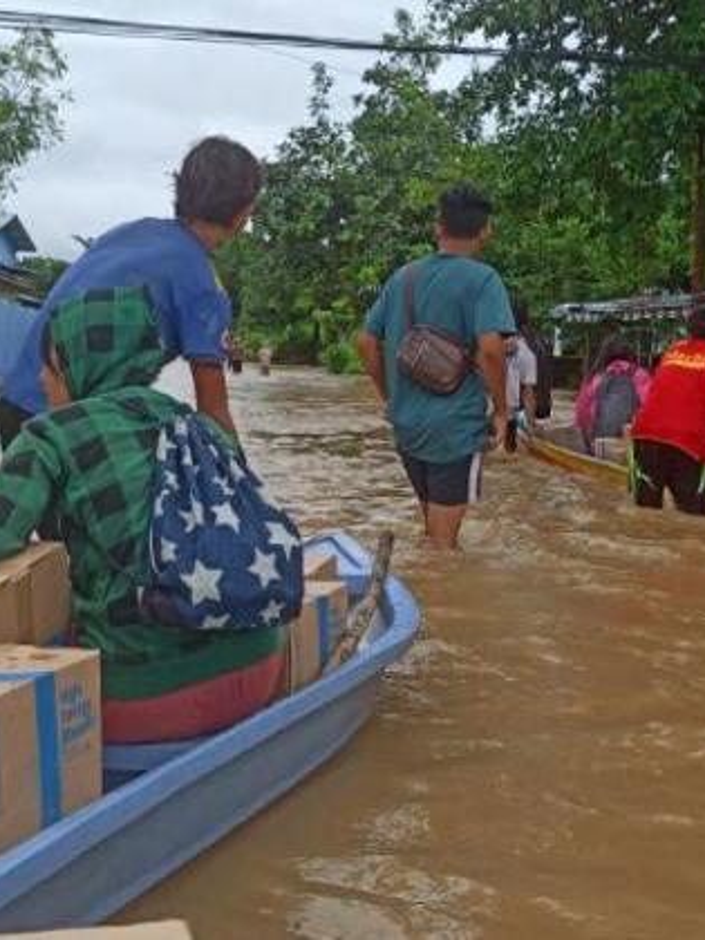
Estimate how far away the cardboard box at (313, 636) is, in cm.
367.0
